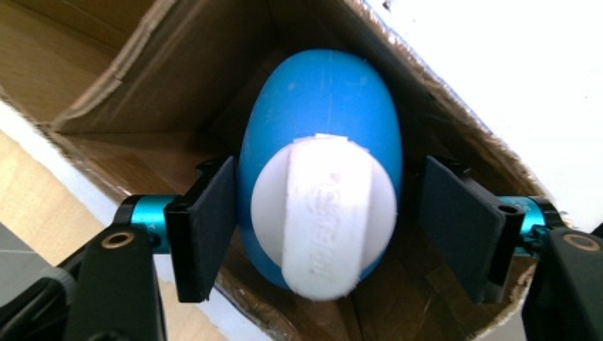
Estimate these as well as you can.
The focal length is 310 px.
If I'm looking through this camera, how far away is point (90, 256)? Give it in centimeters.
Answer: Looks like 6.0 cm.
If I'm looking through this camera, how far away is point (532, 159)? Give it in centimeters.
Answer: Looks like 25.3 cm.
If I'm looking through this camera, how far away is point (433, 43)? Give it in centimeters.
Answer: Looks like 24.6 cm.
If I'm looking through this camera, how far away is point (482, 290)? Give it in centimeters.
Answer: Looks like 7.4 cm.
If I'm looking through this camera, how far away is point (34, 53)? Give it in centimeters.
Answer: Looks like 13.2 cm.
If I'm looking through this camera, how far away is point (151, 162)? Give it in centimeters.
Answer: Looks like 13.0 cm.
